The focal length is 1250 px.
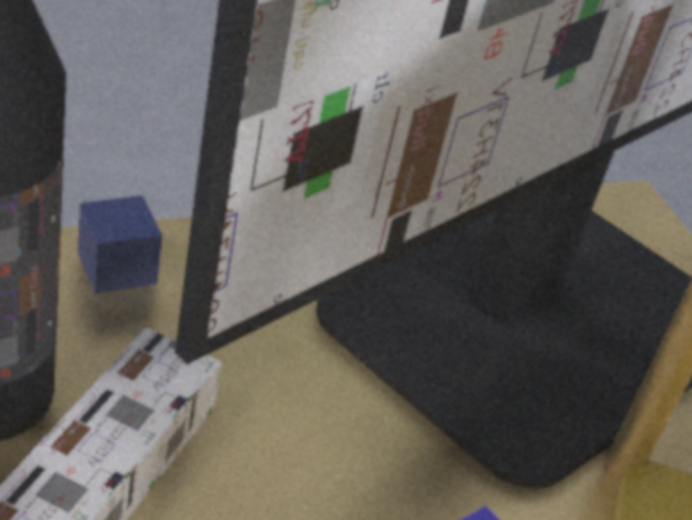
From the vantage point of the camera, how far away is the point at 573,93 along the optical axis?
0.587 metres

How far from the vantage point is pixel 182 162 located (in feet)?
7.218

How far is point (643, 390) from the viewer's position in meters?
0.618

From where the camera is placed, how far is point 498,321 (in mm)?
714

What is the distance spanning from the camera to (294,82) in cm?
43.0

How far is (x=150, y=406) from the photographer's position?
58.3 cm

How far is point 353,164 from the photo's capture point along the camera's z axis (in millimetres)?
487

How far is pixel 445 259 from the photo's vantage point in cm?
75.0
